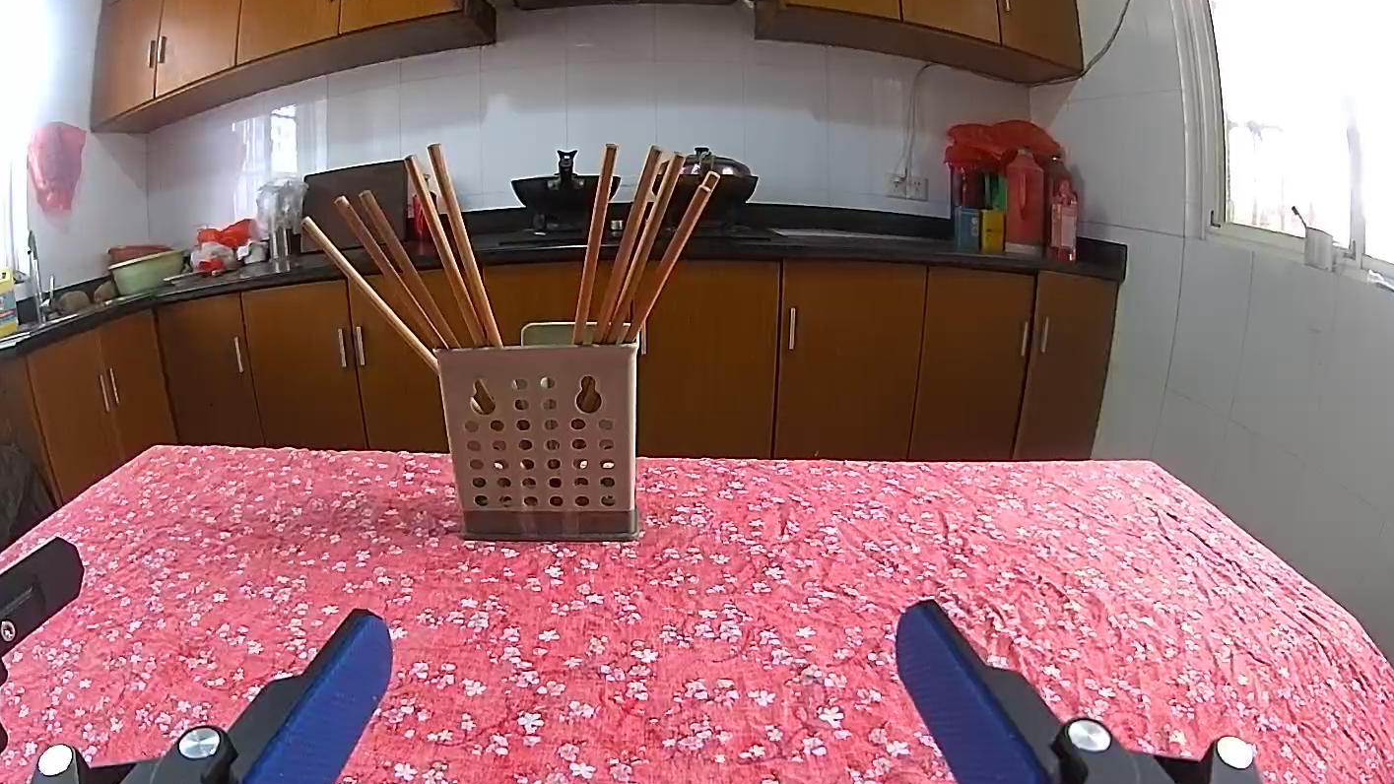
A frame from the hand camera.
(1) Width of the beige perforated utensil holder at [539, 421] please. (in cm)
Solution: ~12.5 centimetres
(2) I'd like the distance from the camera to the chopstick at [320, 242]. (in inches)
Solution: ~13.0 inches
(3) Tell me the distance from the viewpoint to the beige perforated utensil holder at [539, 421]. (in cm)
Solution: ~38.8 centimetres
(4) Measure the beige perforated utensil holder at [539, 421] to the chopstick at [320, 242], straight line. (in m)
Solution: ~0.186 metres
